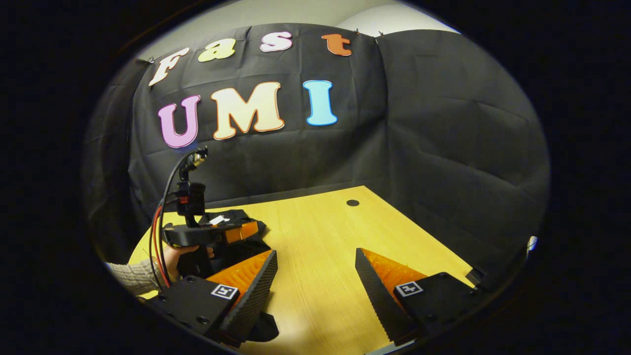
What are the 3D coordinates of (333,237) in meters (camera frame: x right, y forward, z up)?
(0.061, 0.448, -0.145)

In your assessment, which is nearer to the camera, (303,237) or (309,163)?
(303,237)

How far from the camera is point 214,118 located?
632 millimetres

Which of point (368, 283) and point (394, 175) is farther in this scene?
point (394, 175)

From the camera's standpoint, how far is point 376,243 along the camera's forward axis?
15.85 inches

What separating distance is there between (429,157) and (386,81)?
64.3cm

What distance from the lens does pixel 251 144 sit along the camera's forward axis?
2.425 feet

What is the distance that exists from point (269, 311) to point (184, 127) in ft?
3.128

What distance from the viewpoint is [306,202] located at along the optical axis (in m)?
0.665

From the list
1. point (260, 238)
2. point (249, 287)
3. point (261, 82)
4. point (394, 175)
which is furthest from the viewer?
point (394, 175)

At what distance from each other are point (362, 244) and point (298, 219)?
9.54 inches

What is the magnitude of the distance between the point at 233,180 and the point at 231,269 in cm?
77.4

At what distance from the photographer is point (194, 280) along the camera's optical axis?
0.068 meters

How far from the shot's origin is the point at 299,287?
29.2 cm

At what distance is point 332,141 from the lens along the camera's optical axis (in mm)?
848

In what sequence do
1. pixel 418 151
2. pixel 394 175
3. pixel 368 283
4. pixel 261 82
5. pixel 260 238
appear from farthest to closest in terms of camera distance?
pixel 394 175 → pixel 418 151 → pixel 261 82 → pixel 260 238 → pixel 368 283

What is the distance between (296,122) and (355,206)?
549mm

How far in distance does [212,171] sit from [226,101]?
0.423 meters

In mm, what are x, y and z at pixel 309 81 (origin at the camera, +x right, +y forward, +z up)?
(-14, 684, 686)

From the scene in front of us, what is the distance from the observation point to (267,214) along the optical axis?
1.941 ft

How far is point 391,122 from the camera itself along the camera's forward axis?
87.4 cm

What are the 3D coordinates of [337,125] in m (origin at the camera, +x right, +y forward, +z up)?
(0.144, 0.820, 0.423)

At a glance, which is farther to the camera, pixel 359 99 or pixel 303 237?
pixel 359 99
